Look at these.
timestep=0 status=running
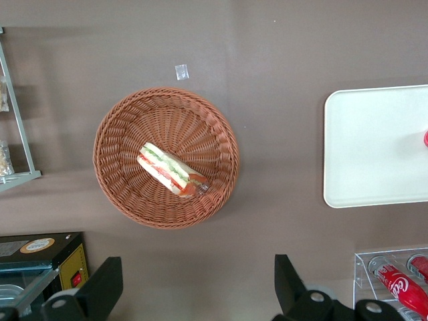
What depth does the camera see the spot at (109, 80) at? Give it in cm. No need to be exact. 55 centimeters
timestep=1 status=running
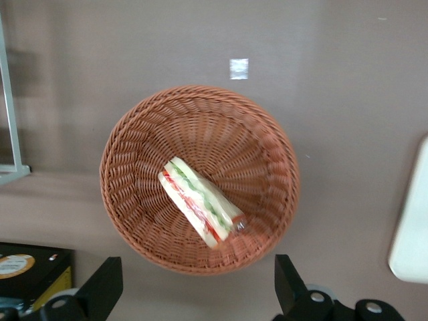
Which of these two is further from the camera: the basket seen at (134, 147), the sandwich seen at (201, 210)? The basket
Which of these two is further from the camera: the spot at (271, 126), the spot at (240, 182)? The spot at (240, 182)
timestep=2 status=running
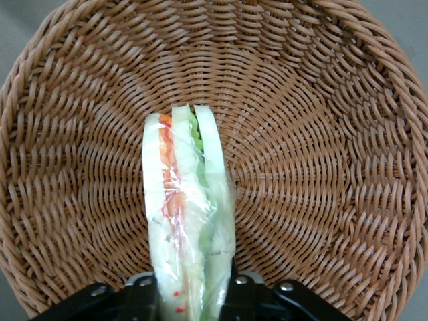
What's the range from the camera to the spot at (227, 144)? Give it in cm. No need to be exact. 21 centimeters
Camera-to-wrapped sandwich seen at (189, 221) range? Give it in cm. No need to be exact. 13 centimeters
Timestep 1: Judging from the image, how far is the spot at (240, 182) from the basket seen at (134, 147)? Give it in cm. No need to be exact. 18 centimeters
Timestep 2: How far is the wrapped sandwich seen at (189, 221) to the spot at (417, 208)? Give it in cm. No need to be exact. 14 centimeters
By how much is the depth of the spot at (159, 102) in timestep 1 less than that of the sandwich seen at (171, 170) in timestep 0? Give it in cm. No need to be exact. 13 centimeters
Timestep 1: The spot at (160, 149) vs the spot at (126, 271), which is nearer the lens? The spot at (160, 149)
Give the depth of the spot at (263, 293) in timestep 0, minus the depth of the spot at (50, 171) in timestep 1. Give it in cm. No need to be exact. 21 centimeters
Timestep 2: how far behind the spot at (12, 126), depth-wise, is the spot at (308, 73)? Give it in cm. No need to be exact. 3 centimeters
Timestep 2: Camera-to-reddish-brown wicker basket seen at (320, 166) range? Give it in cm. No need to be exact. 20 centimeters
